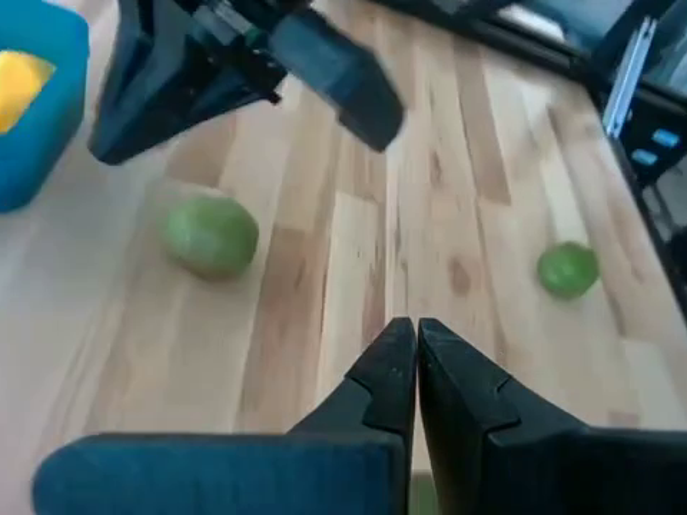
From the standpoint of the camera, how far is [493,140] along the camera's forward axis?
497mm

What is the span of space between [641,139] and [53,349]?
0.804 m

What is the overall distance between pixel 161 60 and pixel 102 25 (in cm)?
28.3

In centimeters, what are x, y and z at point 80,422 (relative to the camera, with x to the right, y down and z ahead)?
(-13.0, 8.2, 23.7)

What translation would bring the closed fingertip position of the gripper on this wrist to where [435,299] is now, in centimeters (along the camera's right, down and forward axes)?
(5.3, 1.2, 24.0)

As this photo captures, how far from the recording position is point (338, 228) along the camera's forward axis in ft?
1.179

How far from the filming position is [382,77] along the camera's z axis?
15.2cm

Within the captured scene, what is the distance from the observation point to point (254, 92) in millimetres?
206

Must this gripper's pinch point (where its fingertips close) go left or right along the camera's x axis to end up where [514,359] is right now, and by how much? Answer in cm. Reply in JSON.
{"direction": "right", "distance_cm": 11.1}

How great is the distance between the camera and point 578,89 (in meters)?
0.645

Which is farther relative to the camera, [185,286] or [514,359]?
[514,359]

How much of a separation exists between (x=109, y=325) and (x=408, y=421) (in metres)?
0.249

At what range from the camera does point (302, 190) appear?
1.214 ft

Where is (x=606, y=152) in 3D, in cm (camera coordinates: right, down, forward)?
(33.4, -13.4, 56.5)

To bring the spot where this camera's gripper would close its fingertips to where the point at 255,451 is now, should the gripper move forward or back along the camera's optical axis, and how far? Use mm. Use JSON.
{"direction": "back", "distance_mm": 73}

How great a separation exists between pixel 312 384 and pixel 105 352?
0.380 feet

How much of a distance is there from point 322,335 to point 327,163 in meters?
0.159

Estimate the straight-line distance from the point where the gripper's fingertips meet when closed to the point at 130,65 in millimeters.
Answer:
167

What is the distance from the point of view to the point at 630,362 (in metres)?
0.373

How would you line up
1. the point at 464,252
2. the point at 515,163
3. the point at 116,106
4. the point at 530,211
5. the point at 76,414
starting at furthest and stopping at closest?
the point at 515,163
the point at 530,211
the point at 464,252
the point at 76,414
the point at 116,106

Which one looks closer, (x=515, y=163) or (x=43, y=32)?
(x=43, y=32)

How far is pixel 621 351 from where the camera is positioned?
0.378m

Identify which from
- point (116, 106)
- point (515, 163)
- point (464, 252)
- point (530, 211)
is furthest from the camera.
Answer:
point (515, 163)

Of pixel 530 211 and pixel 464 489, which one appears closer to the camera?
pixel 464 489

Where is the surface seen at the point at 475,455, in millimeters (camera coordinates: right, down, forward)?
(18, 27, 61)

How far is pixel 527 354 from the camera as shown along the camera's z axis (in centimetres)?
34.6

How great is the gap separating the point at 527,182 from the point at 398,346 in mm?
438
